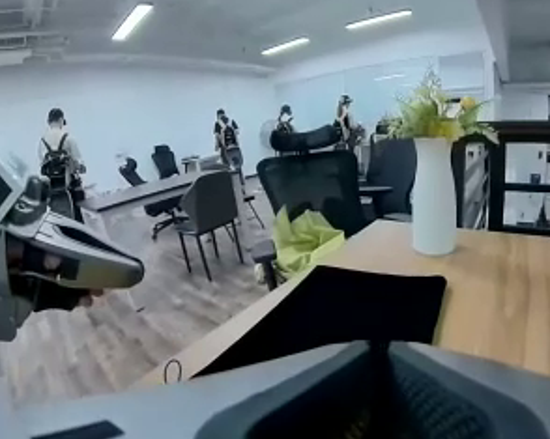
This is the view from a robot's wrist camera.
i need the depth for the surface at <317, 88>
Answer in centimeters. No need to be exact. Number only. 564
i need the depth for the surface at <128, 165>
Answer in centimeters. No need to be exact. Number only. 349
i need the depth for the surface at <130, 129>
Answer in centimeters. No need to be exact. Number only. 503
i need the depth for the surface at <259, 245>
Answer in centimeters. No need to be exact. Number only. 107
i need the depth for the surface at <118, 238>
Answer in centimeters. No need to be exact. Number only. 389
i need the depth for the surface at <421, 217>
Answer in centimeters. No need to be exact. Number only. 50
